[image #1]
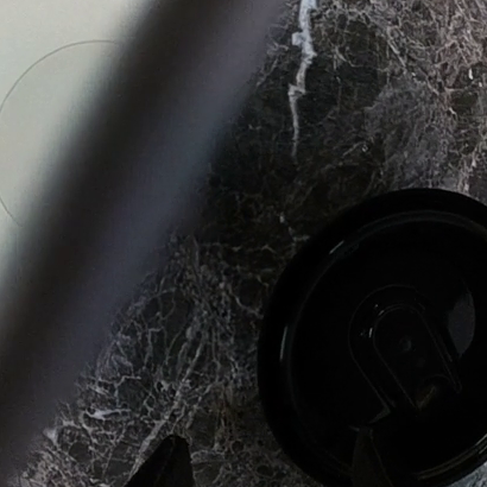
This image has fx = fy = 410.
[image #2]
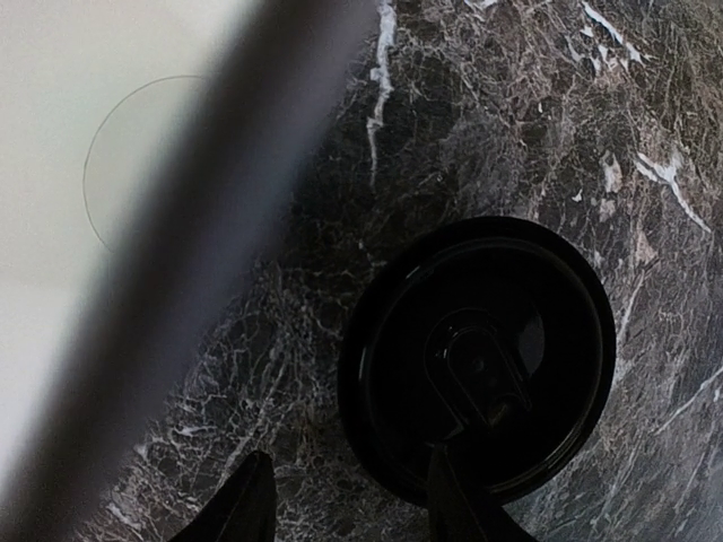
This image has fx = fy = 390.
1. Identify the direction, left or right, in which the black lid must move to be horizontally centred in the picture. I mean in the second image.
Left
